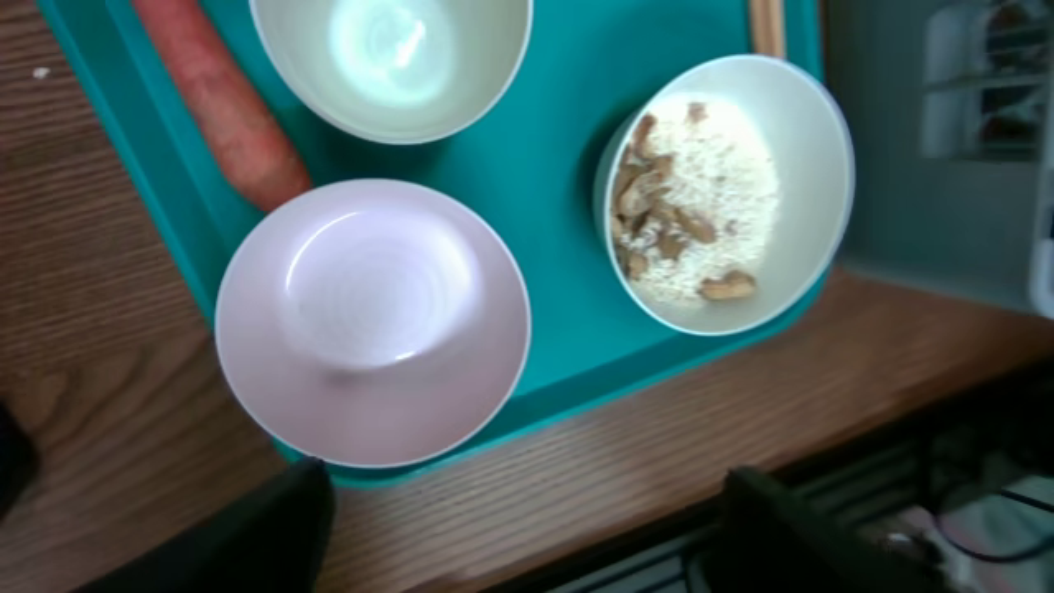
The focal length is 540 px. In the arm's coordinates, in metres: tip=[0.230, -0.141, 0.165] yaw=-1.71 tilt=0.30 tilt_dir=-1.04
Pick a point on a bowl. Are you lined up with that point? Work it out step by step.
Bowl: at (374, 310)
Spot straight below the gripper: (441, 274)
Error right in the image ≈ -0.032 m
Error up in the image ≈ -0.017 m
Image right, in the arm's axes = (cos(yaw), sin(yaw)) = (cos(-1.71), sin(-1.71)) = (-0.139, -0.990)
Image up, in the arm's axes = (-sin(yaw), cos(yaw)) = (0.990, -0.139)
Move = error right * image right + error up * image up = -0.032 * (-0.139, -0.990) + (-0.017) * (0.990, -0.139) = (-0.012, 0.034) m
Goal = tip + move = (0.230, -0.141) + (-0.012, 0.034) = (0.218, -0.107) m
Length of the move = sqrt((-0.012)^2 + 0.034^2) = 0.036 m
Lined up (within 0.02 m)? 0.036 >= 0.02, so no
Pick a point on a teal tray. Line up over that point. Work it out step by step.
Teal tray: at (613, 46)
Spot straight below the gripper: (441, 274)
Error right in the image ≈ 0.082 m
Error up in the image ≈ 0.104 m
Image right, in the arm's axes = (cos(yaw), sin(yaw)) = (cos(-1.71), sin(-1.71)) = (-0.139, -0.990)
Image up, in the arm's axes = (-sin(yaw), cos(yaw)) = (0.990, -0.139)
Move = error right * image right + error up * image up = 0.082 * (-0.139, -0.990) + 0.104 * (0.990, -0.139) = (0.092, -0.096) m
Goal = tip + move = (0.230, -0.141) + (0.092, -0.096) = (0.322, -0.237) m
Length of the move = sqrt(0.092^2 + (-0.096)^2) = 0.133 m
Already lined up (within 0.02 m)? 0.133 >= 0.02, so no
